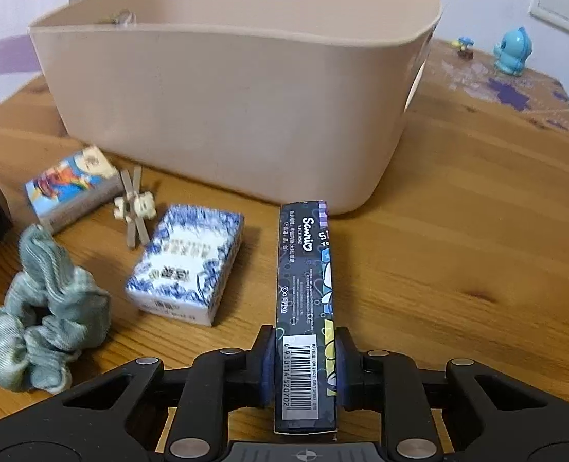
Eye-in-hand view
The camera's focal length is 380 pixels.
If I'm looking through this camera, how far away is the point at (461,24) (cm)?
48.0 cm

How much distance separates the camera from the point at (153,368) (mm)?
86 mm

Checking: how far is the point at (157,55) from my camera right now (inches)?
7.0 in

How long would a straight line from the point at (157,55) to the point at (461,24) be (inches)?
19.8 in

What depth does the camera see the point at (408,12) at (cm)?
27.6 cm

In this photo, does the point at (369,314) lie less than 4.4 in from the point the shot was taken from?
no

